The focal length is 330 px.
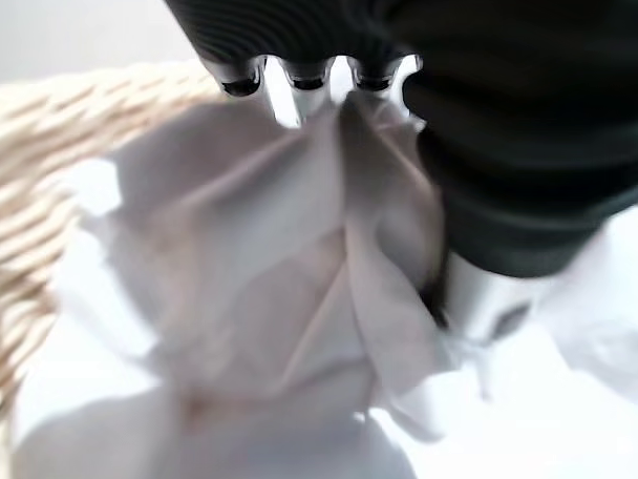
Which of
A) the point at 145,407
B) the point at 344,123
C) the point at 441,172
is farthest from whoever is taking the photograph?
the point at 344,123

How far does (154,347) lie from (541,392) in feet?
0.392

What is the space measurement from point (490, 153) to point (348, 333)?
0.061 meters

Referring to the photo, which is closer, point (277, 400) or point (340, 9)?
point (340, 9)

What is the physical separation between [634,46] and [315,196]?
0.244 feet

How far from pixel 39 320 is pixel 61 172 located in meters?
0.048

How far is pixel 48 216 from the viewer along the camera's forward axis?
0.103 meters

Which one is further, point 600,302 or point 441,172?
point 600,302

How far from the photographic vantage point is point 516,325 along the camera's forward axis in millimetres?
82

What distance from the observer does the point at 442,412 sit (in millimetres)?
88

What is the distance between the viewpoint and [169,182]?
0.361ft

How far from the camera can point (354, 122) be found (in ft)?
0.352

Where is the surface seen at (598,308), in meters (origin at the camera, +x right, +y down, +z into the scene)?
(0.100, 0.025, 0.116)

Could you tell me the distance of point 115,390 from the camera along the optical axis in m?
0.085

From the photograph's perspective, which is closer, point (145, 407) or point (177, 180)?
point (145, 407)

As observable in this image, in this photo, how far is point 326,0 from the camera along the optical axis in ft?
0.209

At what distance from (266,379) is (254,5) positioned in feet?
0.299

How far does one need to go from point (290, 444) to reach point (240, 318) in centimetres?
3.7

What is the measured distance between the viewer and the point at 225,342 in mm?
95

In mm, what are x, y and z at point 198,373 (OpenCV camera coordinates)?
(-35, 39, 93)

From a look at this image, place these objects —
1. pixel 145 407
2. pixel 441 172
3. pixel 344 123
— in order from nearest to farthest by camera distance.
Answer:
pixel 441 172, pixel 145 407, pixel 344 123

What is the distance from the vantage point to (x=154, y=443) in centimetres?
8.4

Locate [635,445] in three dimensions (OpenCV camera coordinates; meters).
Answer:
(0.094, 0.061, 0.093)
